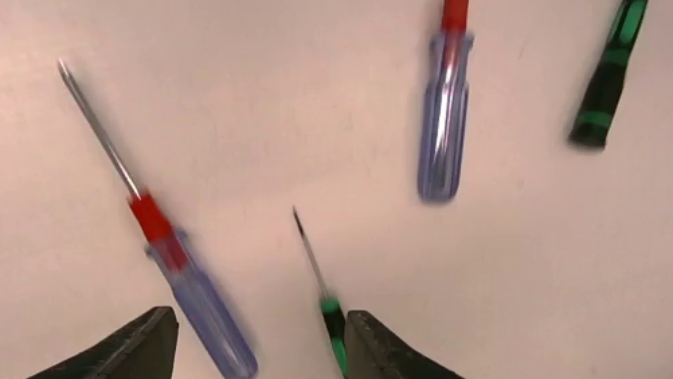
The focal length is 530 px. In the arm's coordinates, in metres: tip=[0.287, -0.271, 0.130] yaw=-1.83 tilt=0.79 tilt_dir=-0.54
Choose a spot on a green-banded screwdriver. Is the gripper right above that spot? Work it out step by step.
Green-banded screwdriver: pixel (329, 305)
Spot straight below the gripper: (206, 266)
Offset right in the picture ≈ 0.060 m
Offset up in the picture ≈ -0.021 m
Picture right, in the arm's axes = (cos(yaw), sin(yaw)) = (cos(-1.83), sin(-1.83)) = (-0.256, -0.967)
Picture up, in the arm's axes = (-sin(yaw), cos(yaw)) = (0.967, -0.256)
Move = offset right · picture right + offset up · picture up = 0.060 · (-0.256, -0.967) + (-0.021) · (0.967, -0.256) = (-0.036, -0.053) m
Goal = tip + move = (0.287, -0.271) + (-0.036, -0.053) = (0.251, -0.324) m
Distance to move = √((-0.036)² + (-0.053)²) = 0.064 m
Lined up (within 0.02 m)? 0.064 ≥ 0.02, so no
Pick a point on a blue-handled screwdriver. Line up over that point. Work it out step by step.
Blue-handled screwdriver: pixel (446, 98)
Spot straight below the gripper: (206, 266)
Offset right in the picture ≈ 0.114 m
Offset up in the picture ≈ 0.081 m
Picture right, in the arm's axes = (cos(yaw), sin(yaw)) = (cos(-1.83), sin(-1.83)) = (-0.256, -0.967)
Picture up, in the arm's axes = (-sin(yaw), cos(yaw)) = (0.967, -0.256)
Move = offset right · picture right + offset up · picture up = 0.114 · (-0.256, -0.967) + 0.081 · (0.967, -0.256) = (0.049, -0.131) m
Goal = tip + move = (0.287, -0.271) + (0.049, -0.131) = (0.336, -0.402) m
Distance to move = √(0.049² + (-0.131)²) = 0.140 m
Lined up already (within 0.02 m)? 0.140 ≥ 0.02, so no
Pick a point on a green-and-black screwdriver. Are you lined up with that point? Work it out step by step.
Green-and-black screwdriver: pixel (593, 124)
Spot straight below the gripper: (206, 266)
Offset right in the picture ≈ 0.202 m
Offset up in the picture ≈ 0.072 m
Picture right, in the arm's axes = (cos(yaw), sin(yaw)) = (cos(-1.83), sin(-1.83)) = (-0.256, -0.967)
Picture up, in the arm's axes = (-sin(yaw), cos(yaw)) = (0.967, -0.256)
Move = offset right · picture right + offset up · picture up = 0.202 · (-0.256, -0.967) + 0.072 · (0.967, -0.256) = (0.018, -0.214) m
Goal = tip + move = (0.287, -0.271) + (0.018, -0.214) = (0.305, -0.485) m
Distance to move = √(0.018² + (-0.214)²) = 0.215 m
Lined up (within 0.02 m)? 0.215 ≥ 0.02, so no
